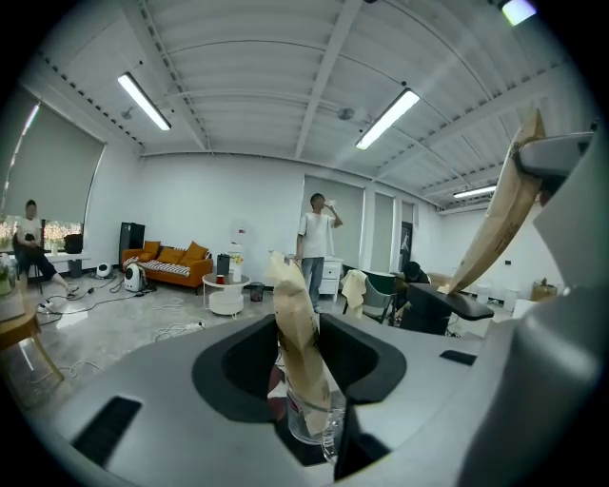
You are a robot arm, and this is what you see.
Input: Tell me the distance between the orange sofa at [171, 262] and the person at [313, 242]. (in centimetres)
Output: 246.4
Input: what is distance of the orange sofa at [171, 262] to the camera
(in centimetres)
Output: 199.1
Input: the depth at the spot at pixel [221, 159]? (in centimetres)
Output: 238.2
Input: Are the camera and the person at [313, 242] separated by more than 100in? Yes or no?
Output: no
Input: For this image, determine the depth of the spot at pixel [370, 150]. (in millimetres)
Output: 2224
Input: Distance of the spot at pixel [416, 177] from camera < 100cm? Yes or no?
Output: no
